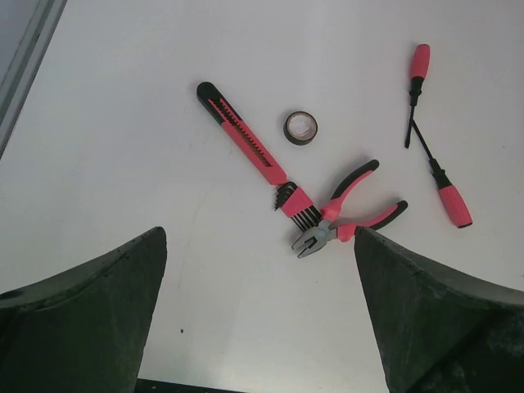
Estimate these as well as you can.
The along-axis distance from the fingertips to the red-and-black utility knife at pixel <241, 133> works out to 224 mm.
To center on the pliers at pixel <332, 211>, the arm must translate right.
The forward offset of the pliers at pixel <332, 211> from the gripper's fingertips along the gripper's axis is 144 mm.
